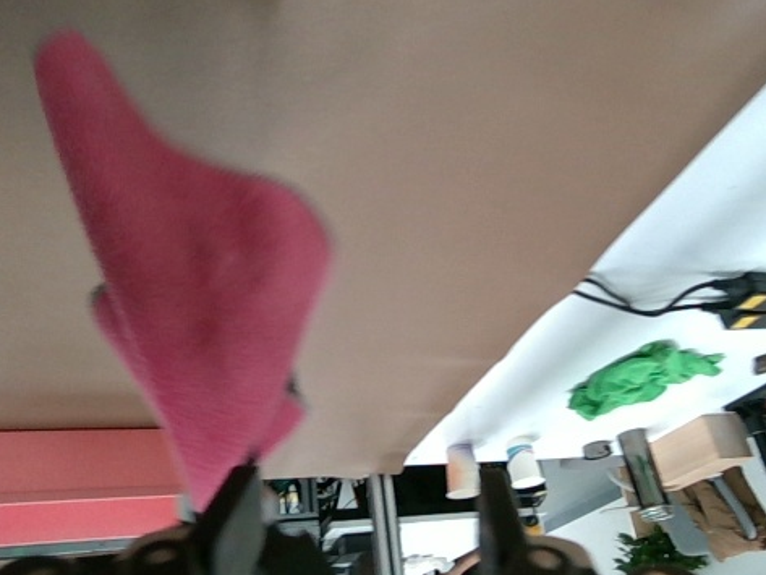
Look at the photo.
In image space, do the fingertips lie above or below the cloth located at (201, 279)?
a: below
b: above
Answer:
a
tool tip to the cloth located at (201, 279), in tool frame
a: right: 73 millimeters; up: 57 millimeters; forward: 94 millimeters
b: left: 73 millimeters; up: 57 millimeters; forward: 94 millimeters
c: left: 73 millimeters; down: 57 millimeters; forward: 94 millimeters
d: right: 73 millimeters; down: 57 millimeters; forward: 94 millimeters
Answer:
b
